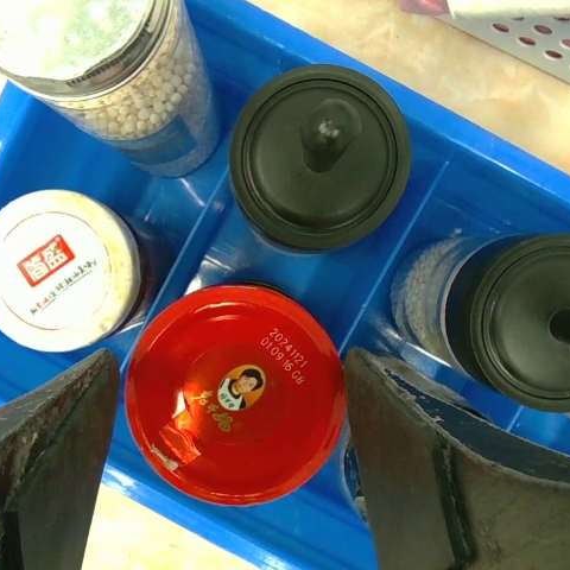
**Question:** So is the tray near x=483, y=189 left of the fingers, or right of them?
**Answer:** right

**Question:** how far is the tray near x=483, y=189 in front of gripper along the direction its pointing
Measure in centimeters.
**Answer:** approx. 10.2 cm

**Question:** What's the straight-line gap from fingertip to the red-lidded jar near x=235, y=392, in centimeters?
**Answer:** approx. 1.0 cm

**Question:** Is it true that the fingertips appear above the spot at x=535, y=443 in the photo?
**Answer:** yes

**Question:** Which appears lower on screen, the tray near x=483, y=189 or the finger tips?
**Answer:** the finger tips

